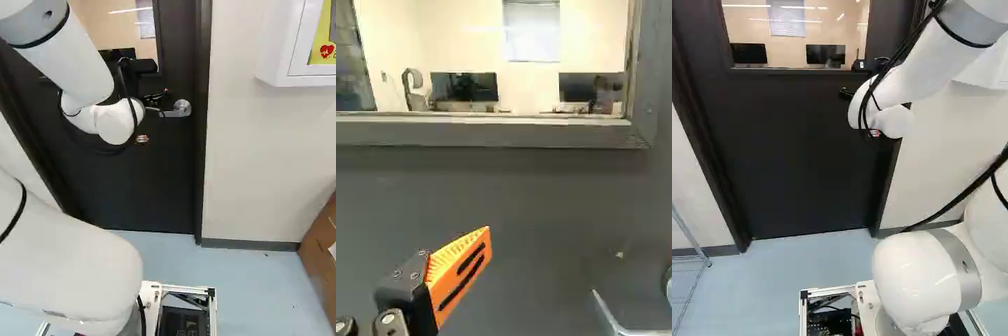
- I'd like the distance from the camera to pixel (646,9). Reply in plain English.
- 16.8cm.
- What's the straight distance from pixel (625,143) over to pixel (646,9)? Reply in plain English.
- That's roughly 10.2cm.
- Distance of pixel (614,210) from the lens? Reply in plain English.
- Approximately 21.5cm.
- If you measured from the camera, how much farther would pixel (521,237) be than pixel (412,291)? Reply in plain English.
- Roughly 12.1cm.
